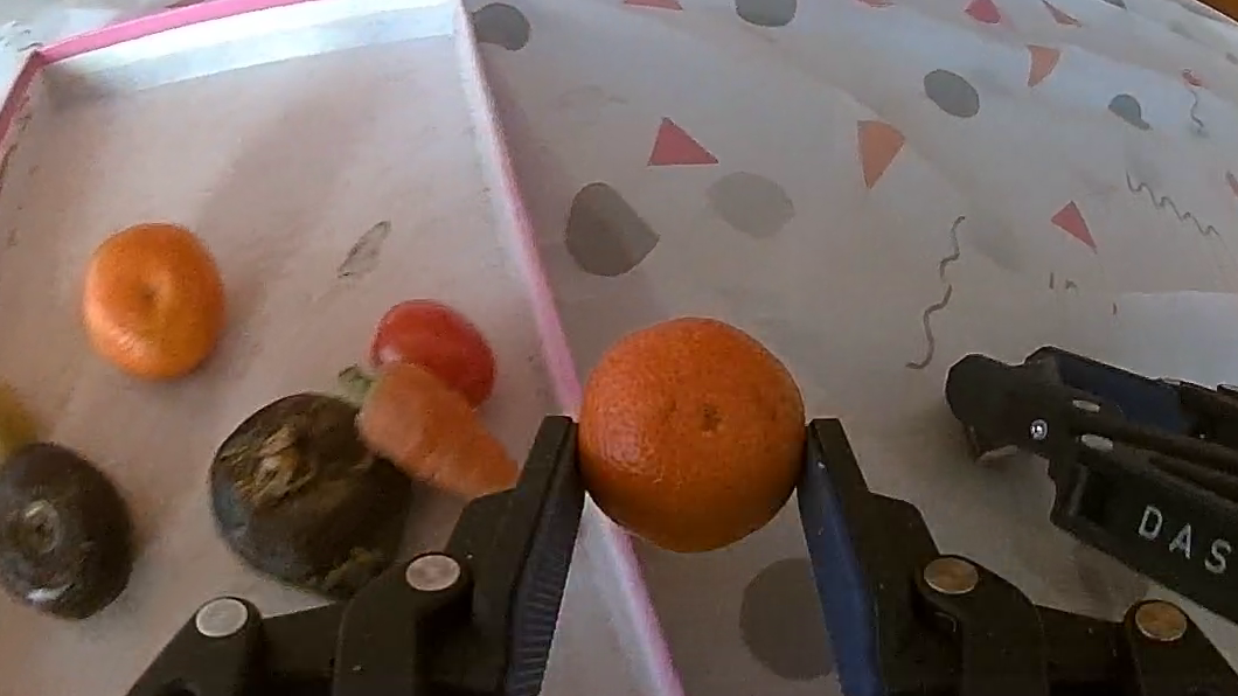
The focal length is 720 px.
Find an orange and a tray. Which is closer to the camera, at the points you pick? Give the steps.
Orange: at (690, 431), depth ≈ 10.5 cm
Tray: at (320, 131), depth ≈ 22.1 cm
Compare the depths: 10.5 < 22.1
Answer: orange
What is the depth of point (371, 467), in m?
0.135
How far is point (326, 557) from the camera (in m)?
0.122
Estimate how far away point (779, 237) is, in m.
0.236
